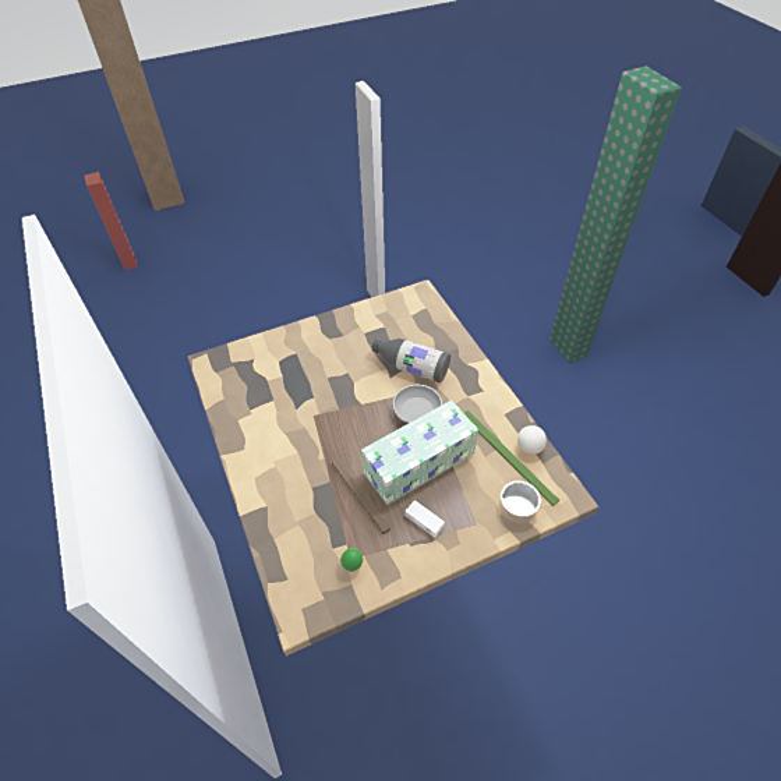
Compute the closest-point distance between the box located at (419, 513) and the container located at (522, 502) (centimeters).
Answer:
11
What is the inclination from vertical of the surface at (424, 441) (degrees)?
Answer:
90
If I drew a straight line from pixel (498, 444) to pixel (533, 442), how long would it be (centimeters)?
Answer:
8
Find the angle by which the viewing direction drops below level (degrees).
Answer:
51
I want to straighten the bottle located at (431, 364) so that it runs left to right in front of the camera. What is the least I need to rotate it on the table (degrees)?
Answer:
25
